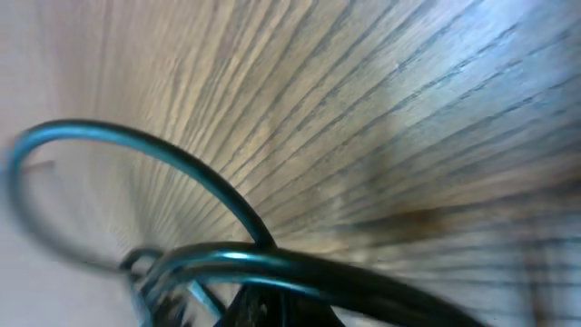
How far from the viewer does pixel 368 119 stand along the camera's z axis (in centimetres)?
10.2

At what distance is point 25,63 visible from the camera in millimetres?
458

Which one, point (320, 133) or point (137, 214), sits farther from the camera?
point (137, 214)

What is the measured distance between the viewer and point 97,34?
0.255 metres

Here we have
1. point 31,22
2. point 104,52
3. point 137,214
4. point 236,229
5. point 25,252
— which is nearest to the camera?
point 236,229

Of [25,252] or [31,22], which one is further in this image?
[25,252]

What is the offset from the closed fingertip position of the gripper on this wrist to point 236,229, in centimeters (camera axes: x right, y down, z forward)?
(-3.4, 0.9, 9.9)

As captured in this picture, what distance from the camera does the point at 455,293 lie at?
10.0 cm

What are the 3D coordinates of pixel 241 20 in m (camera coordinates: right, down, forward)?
(-0.021, -0.062, 0.128)

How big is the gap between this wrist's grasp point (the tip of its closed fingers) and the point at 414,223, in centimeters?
4.7

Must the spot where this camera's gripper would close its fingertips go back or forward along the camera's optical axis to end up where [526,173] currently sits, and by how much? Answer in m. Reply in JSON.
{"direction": "back", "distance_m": 0.020}

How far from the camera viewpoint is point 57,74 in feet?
1.392

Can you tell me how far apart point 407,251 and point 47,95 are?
67.1 centimetres

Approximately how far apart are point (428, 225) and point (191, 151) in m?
0.157

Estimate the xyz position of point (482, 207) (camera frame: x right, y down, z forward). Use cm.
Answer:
(5.7, 1.3, 8.5)

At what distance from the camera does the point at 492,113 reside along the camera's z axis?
7.6cm

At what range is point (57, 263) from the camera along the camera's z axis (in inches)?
30.38

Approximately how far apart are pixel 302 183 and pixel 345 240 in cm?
3.1

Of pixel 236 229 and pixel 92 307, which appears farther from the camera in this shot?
pixel 92 307

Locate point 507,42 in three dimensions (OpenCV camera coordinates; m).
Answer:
(0.052, -0.028, 0.069)

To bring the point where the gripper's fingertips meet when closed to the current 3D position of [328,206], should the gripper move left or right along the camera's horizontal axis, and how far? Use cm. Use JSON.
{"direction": "right", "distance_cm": 1.8}

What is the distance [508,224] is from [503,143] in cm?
2.4

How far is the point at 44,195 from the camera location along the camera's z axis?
0.787 meters

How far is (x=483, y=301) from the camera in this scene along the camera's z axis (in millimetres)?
94

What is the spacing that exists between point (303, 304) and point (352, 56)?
0.252ft

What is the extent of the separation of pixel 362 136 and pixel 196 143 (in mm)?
123

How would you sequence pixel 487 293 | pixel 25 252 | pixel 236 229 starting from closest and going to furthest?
pixel 487 293 → pixel 236 229 → pixel 25 252
